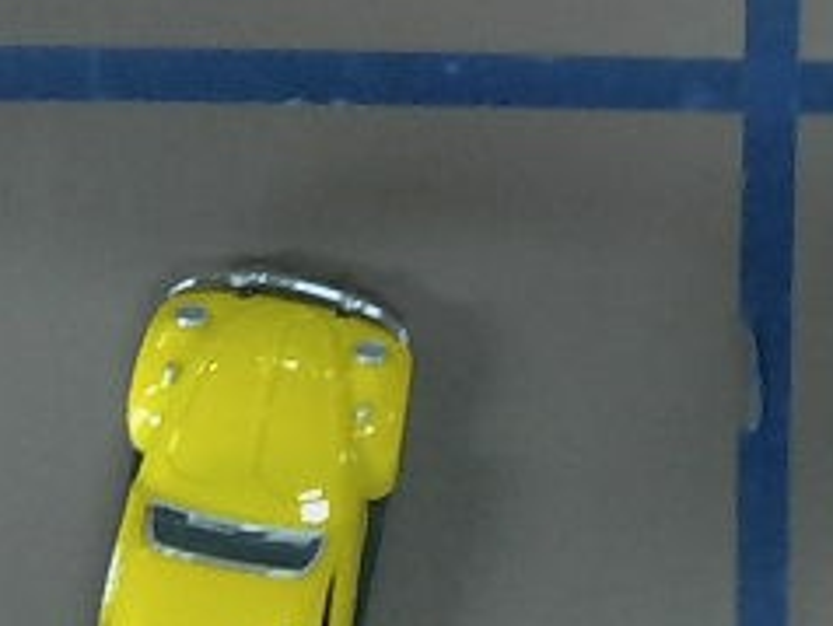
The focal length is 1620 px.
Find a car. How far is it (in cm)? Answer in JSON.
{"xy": [267, 403], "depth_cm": 26.6}
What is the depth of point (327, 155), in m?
0.275
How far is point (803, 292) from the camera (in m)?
0.279
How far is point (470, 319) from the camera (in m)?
0.278
